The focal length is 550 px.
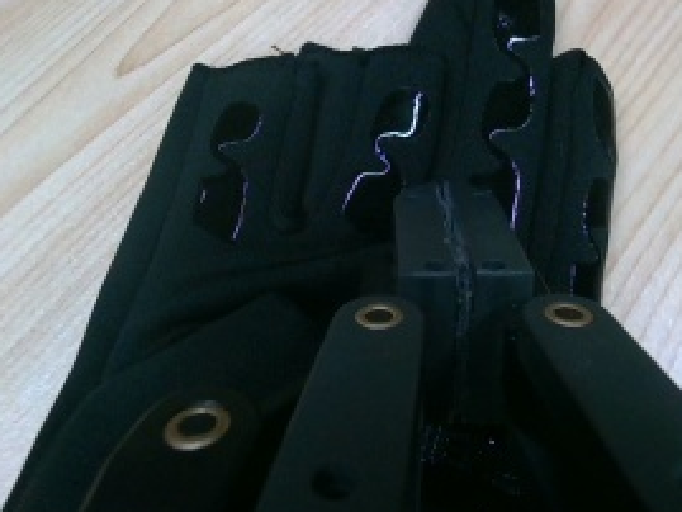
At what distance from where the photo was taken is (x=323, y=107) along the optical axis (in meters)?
0.118

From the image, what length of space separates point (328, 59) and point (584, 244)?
75 millimetres

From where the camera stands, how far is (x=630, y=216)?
0.384ft

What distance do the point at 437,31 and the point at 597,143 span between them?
4.8 centimetres

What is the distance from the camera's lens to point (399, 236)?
0.092 m

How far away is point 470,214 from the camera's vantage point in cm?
9.7

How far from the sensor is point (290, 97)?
0.121 m

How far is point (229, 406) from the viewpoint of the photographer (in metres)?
0.064

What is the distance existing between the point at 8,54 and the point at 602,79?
0.500 feet

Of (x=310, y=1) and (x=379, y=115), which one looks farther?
(x=310, y=1)

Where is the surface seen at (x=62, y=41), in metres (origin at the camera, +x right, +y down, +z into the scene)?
(-0.073, -0.057, 0.151)

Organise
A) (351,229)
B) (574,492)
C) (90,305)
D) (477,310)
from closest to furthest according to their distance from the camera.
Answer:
(574,492)
(477,310)
(351,229)
(90,305)

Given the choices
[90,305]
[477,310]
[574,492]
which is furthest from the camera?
[90,305]

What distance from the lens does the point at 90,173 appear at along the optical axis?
138mm

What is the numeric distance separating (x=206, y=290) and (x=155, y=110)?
60 millimetres

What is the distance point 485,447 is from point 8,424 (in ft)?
0.320

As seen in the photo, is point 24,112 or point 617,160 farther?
point 24,112

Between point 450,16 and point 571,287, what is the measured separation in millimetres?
75

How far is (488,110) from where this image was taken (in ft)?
0.375

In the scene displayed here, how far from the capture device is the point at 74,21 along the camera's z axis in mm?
153

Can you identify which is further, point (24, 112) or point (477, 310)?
point (24, 112)

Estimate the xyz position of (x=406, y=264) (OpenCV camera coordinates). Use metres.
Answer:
(0.010, 0.001, 0.085)

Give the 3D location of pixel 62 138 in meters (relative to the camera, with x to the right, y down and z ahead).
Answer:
(-0.068, -0.029, 0.142)
